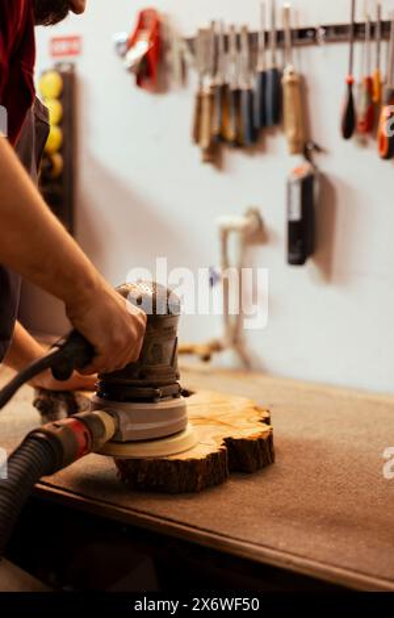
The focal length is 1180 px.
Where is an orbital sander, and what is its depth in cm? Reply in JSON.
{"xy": [149, 384], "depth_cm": 156.1}
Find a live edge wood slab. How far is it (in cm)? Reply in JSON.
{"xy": [212, 451], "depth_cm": 157.0}
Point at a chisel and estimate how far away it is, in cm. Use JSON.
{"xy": [208, 99], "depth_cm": 217.4}
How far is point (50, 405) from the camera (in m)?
1.805
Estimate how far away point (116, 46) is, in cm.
229.8
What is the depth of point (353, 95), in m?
2.037
